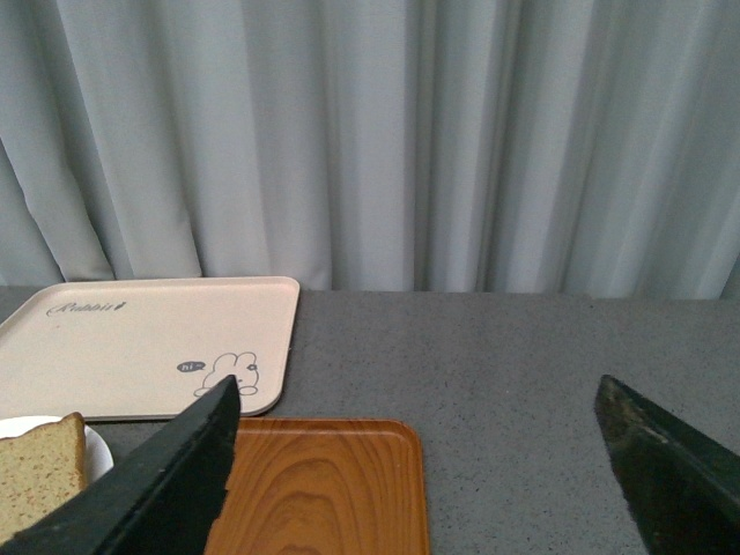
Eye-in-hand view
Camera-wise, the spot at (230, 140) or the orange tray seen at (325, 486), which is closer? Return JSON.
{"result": "orange tray seen at (325, 486)"}
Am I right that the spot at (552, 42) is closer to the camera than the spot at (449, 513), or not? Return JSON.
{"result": false}
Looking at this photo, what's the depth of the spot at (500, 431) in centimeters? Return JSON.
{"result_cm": 44.9}
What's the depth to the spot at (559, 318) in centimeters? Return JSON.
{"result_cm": 62.3}
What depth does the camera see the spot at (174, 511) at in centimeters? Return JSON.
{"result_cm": 7.2}
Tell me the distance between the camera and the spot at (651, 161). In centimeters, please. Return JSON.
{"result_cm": 57.1}
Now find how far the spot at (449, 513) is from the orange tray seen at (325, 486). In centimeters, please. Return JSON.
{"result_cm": 10.6}
